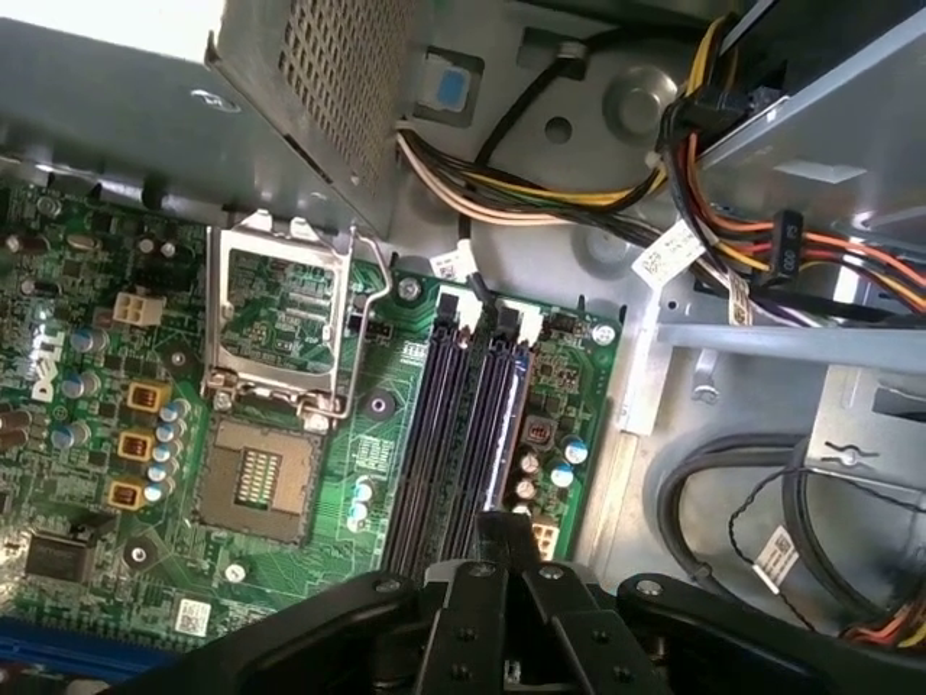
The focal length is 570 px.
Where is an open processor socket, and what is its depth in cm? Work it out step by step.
Location: (274, 477)
Endpoints: (205, 471), (314, 491)
Size in the image = sqrt((314 - 205)^2 + (491 - 471)^2) = 111 px
True size ≈ 4.1 cm
Depth = focal length * true size / size in the image = 570 * 4.1 / 111 = 21.1 cm
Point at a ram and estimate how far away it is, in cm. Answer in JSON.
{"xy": [508, 419], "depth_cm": 18.8}
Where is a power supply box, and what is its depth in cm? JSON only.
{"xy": [347, 71], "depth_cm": 11.9}
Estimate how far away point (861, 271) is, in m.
0.193
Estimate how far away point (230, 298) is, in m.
0.207
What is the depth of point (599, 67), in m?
0.213
